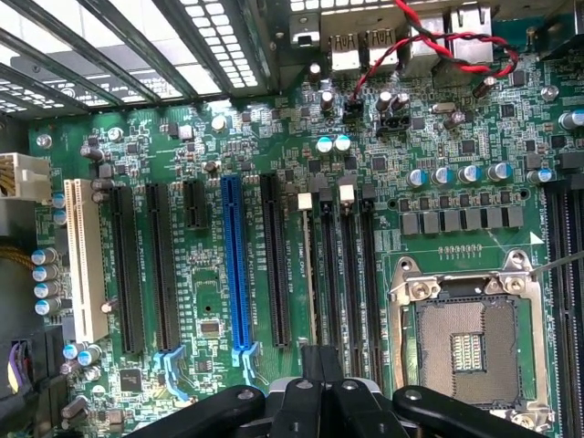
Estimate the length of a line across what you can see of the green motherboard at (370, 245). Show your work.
True size ≈ 23.7 cm
Edges: (101, 245), (546, 245)
Size in the image = 546 - 101 = 445 px
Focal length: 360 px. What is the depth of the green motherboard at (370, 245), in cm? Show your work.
Depth = focal length · true size / size in the image = 360 · 23.7 / 445 = 19.2 cm
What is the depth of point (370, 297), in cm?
18.6
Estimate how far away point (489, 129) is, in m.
0.184
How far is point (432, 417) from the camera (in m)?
0.085
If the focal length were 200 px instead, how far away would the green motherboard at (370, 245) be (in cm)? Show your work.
Depth = focal length · true size / size in the image = 200 · 23.7 / 445 = 10.7 cm
